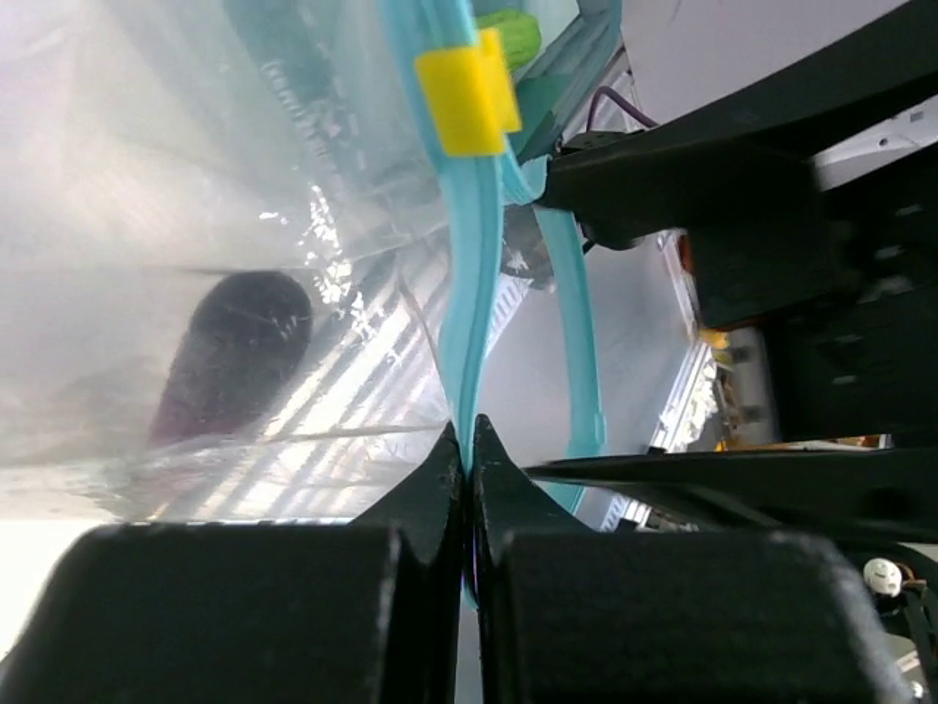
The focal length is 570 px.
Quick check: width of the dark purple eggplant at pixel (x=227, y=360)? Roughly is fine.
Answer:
approx. 7 centimeters
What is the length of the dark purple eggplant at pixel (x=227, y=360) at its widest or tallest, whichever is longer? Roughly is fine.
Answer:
approx. 11 centimeters
